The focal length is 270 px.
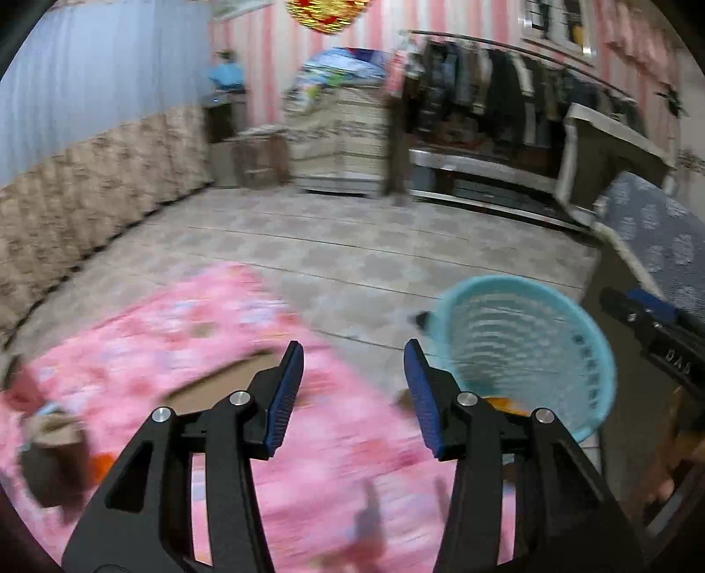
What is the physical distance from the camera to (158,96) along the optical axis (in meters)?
1.58

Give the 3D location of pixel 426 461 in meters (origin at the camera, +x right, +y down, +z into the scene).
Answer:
(0.061, 0.147, 0.181)

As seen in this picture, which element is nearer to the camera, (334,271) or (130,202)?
(334,271)

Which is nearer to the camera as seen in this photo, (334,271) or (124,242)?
(334,271)

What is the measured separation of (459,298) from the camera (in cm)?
31.5

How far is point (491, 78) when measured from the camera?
1.20 meters

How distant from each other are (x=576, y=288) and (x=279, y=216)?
1.90 meters

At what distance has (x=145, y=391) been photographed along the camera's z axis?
0.22 m

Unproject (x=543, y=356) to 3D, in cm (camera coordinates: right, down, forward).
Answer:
(30.0, 11.8, 33.9)

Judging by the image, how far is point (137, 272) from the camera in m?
1.27

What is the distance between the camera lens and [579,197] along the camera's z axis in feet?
4.28

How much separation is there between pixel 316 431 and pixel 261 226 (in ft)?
5.32

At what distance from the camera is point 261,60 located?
6.188ft

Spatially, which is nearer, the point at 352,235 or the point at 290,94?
the point at 352,235

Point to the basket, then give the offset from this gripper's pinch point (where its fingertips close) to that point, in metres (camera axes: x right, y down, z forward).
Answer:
(528, 348), offset (0.283, 0.074, 0.232)

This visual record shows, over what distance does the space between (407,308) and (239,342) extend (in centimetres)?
82.3

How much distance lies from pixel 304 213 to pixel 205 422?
1.84 metres

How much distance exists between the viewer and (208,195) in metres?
2.35

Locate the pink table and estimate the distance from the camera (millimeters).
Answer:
(308, 476), 172 millimeters
